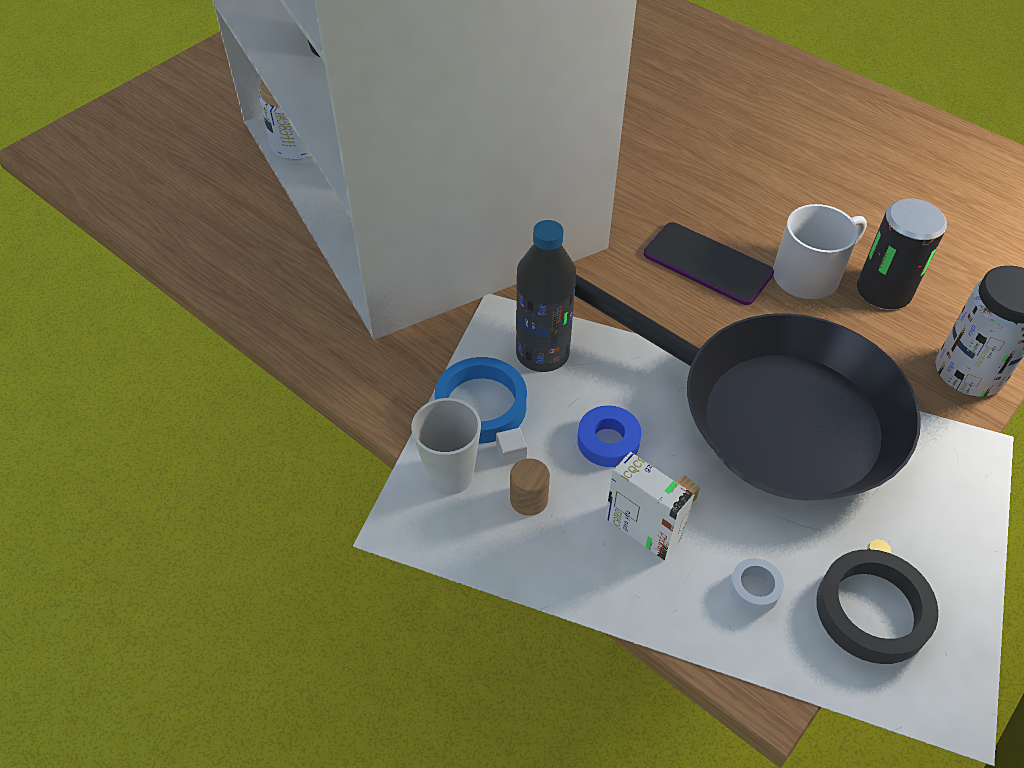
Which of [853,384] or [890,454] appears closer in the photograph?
[890,454]

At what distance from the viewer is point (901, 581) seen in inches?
36.05

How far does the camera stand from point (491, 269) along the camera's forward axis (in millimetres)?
1128

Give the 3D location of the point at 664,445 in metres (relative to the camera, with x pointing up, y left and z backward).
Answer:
(-0.065, -0.162, -1.025)

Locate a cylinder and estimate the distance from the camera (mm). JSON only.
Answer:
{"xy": [529, 486], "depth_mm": 937}

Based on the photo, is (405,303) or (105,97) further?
(105,97)

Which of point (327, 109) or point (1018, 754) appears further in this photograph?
point (1018, 754)

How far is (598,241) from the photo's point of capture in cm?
119.0

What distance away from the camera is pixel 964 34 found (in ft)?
9.501

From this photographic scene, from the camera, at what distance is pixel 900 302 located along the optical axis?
1.132 metres

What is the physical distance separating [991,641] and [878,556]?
0.403 ft

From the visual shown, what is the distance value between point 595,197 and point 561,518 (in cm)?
38.9

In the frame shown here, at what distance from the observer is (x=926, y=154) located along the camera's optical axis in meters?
1.324

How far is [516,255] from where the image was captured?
3.714ft

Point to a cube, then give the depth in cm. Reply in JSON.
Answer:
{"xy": [511, 446], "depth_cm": 99.2}

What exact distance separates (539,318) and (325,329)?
0.270 metres

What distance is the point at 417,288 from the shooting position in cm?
108.8

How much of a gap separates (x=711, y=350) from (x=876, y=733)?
929 millimetres

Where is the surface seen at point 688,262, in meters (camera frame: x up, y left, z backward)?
(0.149, -0.216, -1.183)
